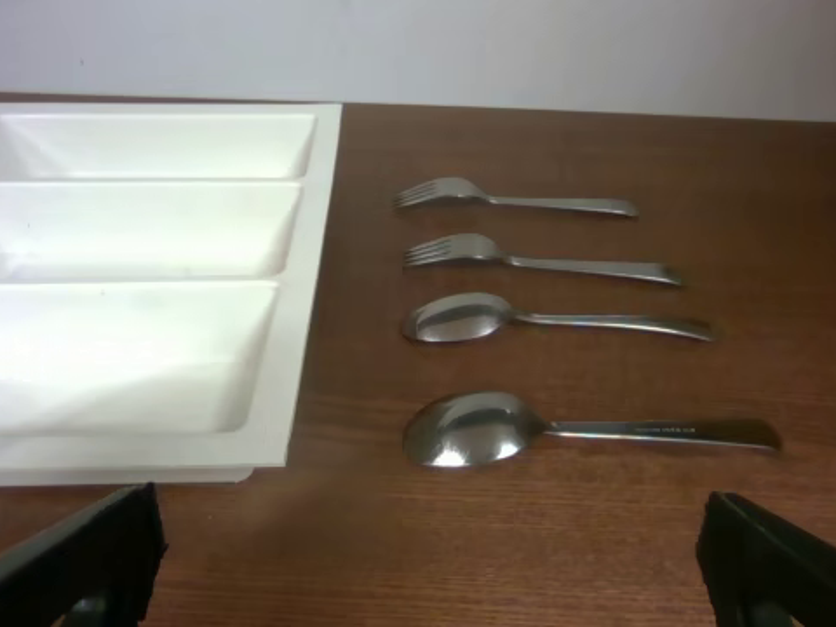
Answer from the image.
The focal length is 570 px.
Prompt: Align with the metal utensil seen at (471, 429): left or right?
Response: right

Prompt: Please estimate how far the metal utensil seen at (471, 429) lies ahead of the gripper tips along its pointing axis.
Response: about 155 millimeters

